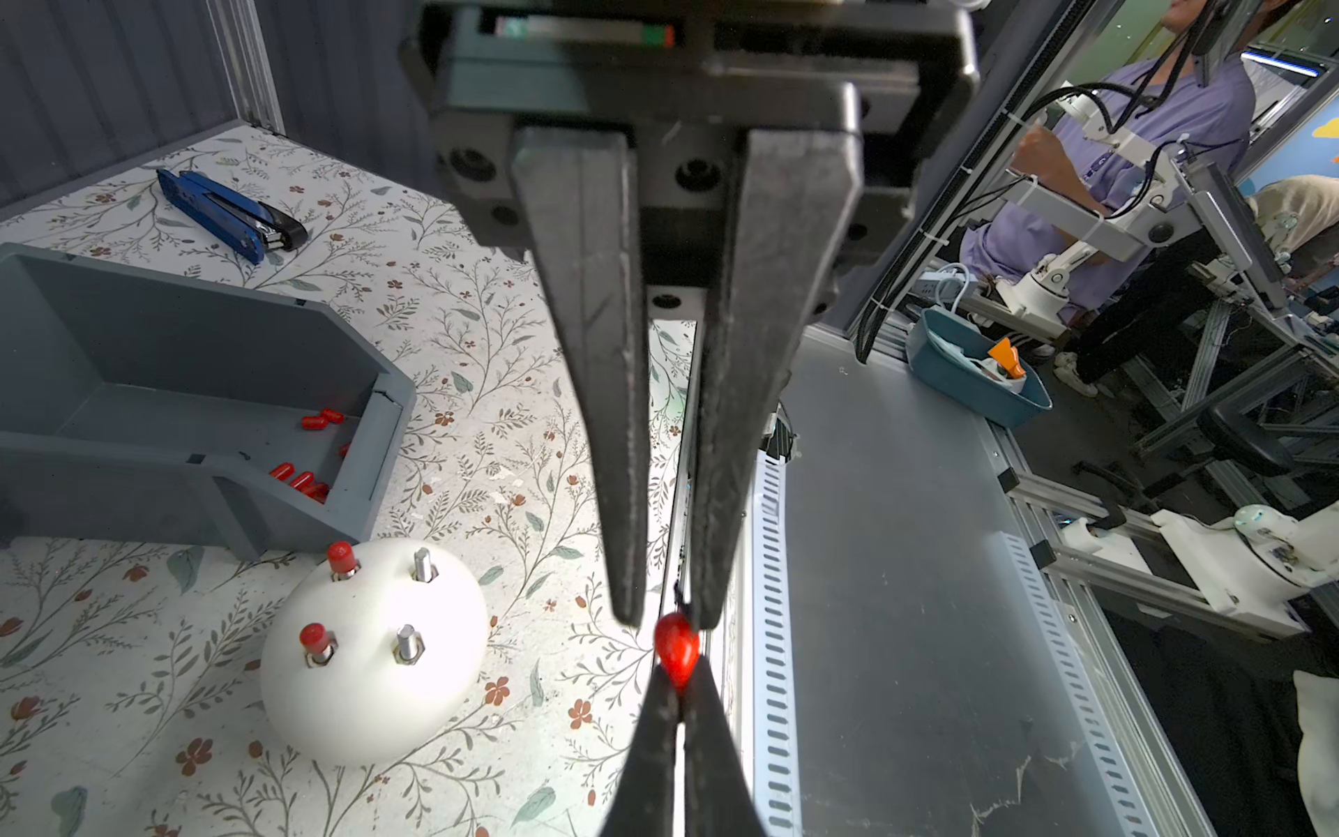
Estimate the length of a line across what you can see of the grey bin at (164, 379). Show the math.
Real size ≈ 17.6 cm
Edge pixels: (191, 543), (210, 283)
Apparent size = √((210 − 191)² + (543 − 283)²) = 261 px
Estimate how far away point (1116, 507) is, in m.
0.723
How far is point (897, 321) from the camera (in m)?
0.934
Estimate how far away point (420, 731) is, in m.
0.260
